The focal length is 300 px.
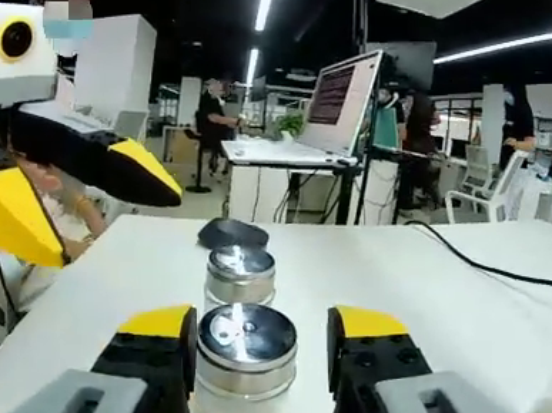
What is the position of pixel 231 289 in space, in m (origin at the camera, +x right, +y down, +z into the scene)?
(-0.026, 0.051, 0.175)

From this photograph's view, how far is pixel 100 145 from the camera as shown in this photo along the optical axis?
141mm

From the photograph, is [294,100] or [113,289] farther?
[294,100]

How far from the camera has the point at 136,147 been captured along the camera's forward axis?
15.3cm

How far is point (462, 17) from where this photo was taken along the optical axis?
2.917m

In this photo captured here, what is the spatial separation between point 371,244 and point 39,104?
0.490 m

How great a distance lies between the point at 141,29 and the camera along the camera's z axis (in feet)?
13.082

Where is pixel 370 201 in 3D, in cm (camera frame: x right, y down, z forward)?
(62.6, -2.5, 193.3)

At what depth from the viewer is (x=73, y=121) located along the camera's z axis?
0.150 meters

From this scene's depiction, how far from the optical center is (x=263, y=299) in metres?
0.187

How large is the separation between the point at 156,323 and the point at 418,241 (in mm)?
528

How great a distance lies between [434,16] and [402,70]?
1992 mm

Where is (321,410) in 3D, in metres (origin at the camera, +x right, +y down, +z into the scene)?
(0.032, 0.140, 0.168)

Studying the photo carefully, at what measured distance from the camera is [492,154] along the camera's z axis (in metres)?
4.484

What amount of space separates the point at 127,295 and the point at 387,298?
11.13 inches

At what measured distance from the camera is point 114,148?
0.462 feet

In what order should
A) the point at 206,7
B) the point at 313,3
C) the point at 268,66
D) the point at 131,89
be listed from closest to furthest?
the point at 313,3 < the point at 206,7 < the point at 131,89 < the point at 268,66

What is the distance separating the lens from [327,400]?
0.582ft

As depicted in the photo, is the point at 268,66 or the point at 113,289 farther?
the point at 268,66

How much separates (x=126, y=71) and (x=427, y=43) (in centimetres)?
427.6

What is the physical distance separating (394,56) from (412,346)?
2036 mm

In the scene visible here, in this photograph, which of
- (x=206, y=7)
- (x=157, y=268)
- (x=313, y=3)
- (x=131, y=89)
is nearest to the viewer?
(x=157, y=268)
